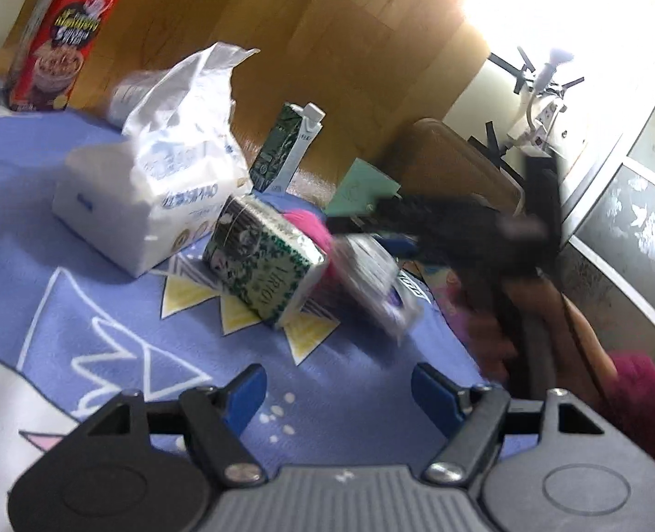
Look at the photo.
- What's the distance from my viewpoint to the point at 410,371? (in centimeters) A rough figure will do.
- It's about 26 cm away.
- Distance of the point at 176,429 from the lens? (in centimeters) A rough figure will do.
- It's 8 cm away.
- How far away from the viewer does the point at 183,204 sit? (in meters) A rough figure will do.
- The depth is 0.19 m.
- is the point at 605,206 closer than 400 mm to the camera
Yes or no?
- No
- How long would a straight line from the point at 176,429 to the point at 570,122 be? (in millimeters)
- ~922 mm
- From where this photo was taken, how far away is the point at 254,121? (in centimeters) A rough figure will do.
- It's 49 cm away.
